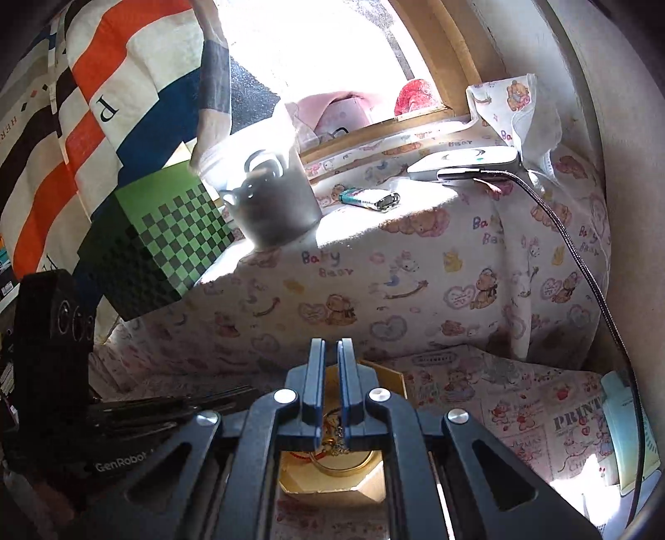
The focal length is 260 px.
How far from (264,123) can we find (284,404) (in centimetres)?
19.4

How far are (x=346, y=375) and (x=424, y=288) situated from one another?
0.400 ft

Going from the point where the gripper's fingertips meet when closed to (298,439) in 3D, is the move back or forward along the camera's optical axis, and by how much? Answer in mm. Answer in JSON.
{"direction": "back", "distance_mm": 65}

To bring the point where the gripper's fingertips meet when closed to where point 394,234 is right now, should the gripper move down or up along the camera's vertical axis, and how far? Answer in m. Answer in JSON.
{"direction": "up", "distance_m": 0.069}

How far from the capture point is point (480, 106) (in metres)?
0.19

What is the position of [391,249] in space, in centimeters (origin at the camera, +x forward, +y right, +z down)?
(17.6, 4.3, -2.2)

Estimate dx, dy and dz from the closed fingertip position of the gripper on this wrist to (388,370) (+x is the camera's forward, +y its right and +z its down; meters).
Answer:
(0.053, 0.043, 0.032)

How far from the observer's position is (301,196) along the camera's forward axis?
8.34 inches

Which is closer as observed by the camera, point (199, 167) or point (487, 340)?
point (199, 167)

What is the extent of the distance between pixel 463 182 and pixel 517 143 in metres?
0.07

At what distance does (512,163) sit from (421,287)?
4.76 inches

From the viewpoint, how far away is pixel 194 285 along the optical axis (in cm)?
24.3

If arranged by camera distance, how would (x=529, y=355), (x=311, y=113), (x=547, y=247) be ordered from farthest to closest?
(x=311, y=113), (x=529, y=355), (x=547, y=247)

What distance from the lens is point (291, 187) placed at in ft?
0.66

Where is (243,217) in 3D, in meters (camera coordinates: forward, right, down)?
(0.209, -0.077, -0.055)

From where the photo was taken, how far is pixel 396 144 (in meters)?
0.24

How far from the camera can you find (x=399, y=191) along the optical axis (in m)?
0.19

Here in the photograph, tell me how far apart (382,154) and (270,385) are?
28.9 centimetres

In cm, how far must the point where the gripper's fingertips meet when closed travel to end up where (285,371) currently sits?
18.2

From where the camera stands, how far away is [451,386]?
189 mm

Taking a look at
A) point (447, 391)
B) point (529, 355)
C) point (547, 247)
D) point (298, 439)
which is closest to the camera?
point (298, 439)

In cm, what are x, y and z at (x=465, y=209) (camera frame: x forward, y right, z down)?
(15.4, 9.3, -4.9)

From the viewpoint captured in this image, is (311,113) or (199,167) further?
(311,113)

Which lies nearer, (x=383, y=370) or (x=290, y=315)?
(x=383, y=370)

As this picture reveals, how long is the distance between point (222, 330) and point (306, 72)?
1.262ft

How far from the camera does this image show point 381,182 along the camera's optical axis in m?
0.25

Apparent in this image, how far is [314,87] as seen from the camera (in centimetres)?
28.8
